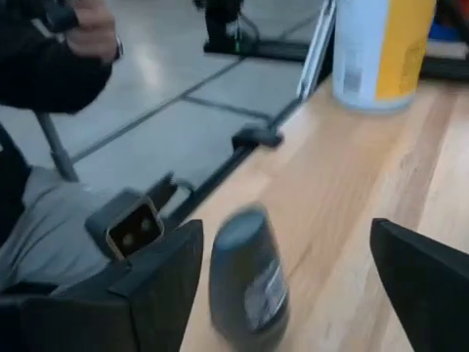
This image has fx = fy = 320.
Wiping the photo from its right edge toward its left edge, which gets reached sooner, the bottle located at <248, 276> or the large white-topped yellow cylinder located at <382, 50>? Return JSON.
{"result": "the large white-topped yellow cylinder"}
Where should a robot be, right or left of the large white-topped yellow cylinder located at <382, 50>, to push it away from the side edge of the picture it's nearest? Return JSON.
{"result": "right"}
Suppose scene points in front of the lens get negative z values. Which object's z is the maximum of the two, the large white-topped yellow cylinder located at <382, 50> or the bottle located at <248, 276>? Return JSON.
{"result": "the bottle"}
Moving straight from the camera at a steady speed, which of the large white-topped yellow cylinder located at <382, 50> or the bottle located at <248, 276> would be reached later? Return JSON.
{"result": "the large white-topped yellow cylinder"}
